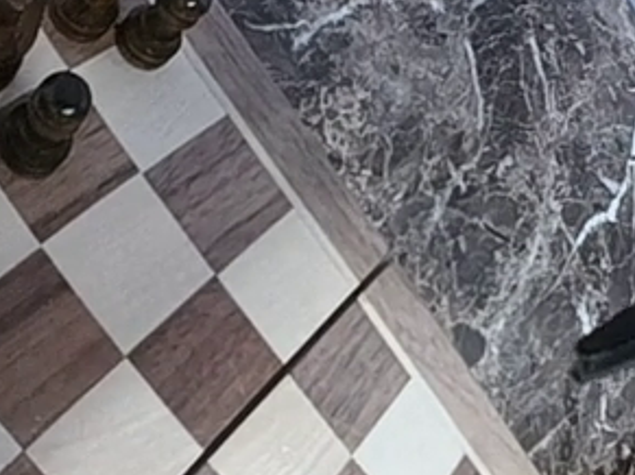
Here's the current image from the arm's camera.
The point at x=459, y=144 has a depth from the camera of 0.284 meters.
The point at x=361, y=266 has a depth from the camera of 0.203 meters.
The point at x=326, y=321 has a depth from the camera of 0.191 meters.
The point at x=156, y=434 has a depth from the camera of 0.156 meters.
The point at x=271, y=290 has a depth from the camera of 0.184 meters.
